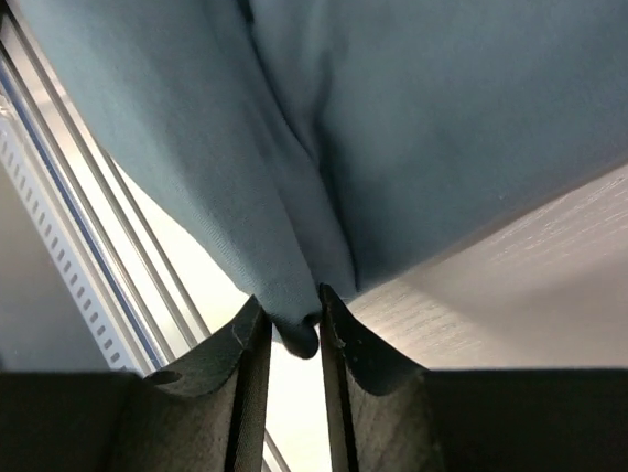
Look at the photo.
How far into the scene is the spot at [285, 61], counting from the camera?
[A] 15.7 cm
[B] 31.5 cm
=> A
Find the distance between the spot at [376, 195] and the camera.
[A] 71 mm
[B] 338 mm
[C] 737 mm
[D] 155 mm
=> D
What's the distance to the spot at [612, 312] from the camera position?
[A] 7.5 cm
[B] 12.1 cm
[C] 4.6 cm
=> B
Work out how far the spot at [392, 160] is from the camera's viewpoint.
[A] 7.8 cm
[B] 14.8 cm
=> B
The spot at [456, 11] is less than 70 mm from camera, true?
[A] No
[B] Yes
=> A
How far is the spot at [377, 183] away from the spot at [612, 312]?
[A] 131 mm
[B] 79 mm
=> B
